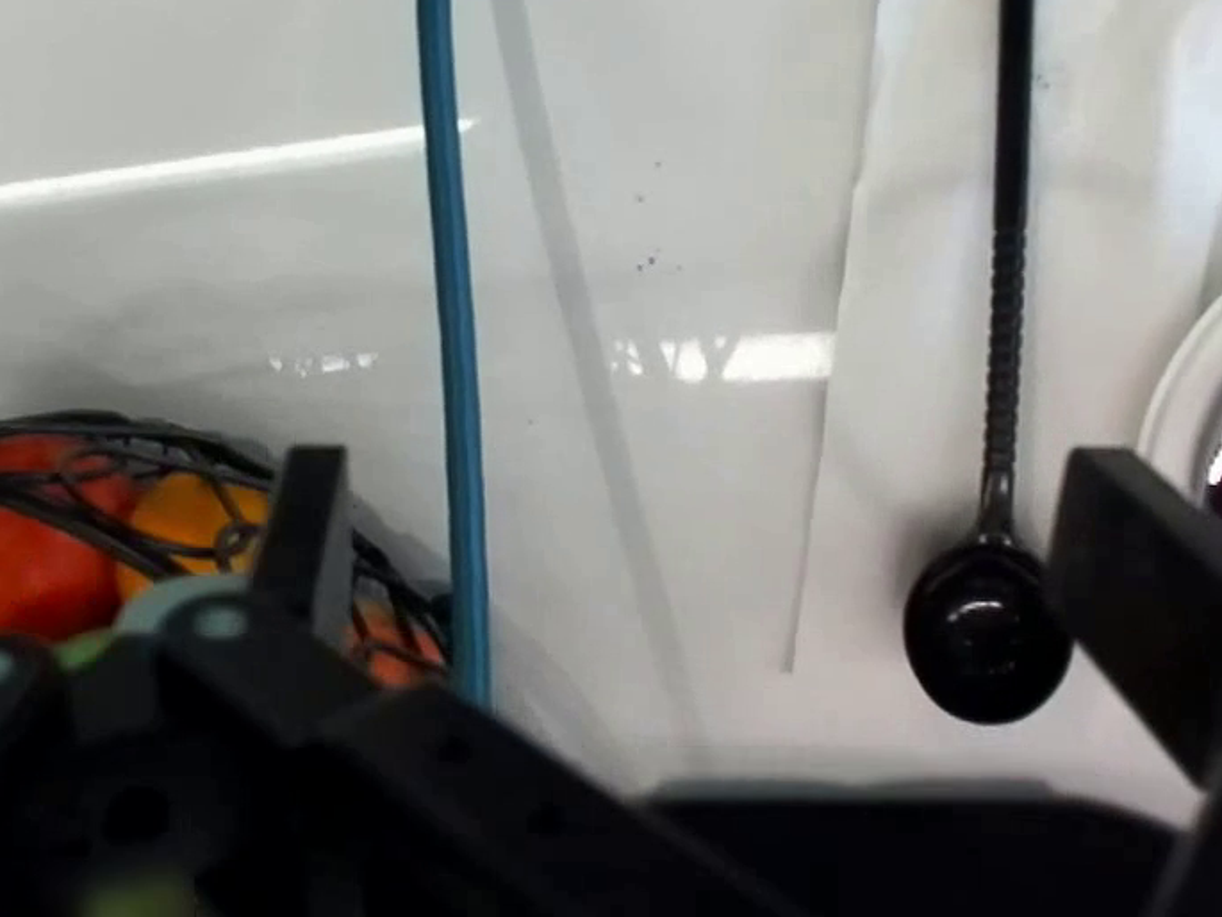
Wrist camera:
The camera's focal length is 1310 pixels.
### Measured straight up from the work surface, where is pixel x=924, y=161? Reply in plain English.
Relative to the work surface, the height of pixel x=924, y=161 is 0.000 metres.

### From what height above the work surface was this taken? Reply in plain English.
The lens's height over the work surface is 0.335 metres.

